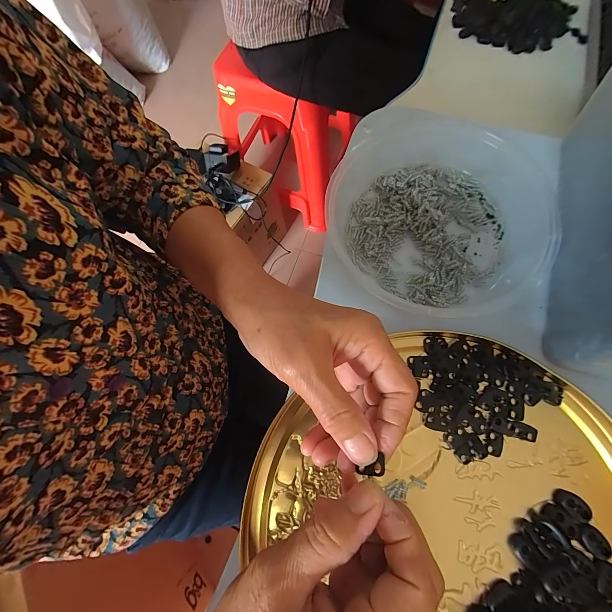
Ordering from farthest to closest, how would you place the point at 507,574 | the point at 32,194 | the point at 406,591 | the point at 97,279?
the point at 507,574 > the point at 97,279 > the point at 32,194 > the point at 406,591

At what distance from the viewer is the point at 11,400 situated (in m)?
0.160

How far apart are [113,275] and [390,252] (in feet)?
0.750

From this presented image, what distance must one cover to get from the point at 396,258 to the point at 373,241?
2.7cm

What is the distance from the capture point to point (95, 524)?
0.863ft

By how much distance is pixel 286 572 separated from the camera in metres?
0.135

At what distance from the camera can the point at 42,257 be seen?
0.151 metres

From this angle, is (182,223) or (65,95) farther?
(182,223)

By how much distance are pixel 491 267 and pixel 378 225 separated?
0.113 meters

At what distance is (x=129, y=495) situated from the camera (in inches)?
10.44

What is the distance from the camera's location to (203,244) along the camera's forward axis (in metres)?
0.232

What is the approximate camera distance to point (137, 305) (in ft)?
0.731

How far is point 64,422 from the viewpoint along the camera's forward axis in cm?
18.8

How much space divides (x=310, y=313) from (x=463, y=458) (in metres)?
0.179

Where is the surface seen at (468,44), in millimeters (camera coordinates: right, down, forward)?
(259, -416, 475)

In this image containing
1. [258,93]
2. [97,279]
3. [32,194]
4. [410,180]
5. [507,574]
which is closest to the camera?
[32,194]

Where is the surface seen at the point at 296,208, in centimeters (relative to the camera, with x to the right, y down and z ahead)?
(-3.2, -33.4, 101.7)

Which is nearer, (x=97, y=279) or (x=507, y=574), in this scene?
(x=97, y=279)

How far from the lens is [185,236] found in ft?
0.798

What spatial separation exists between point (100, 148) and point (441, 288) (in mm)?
293

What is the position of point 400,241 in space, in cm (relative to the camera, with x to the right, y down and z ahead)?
(9.2, -6.3, 29.1)

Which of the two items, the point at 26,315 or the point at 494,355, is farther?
the point at 494,355

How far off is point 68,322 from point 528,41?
0.694m
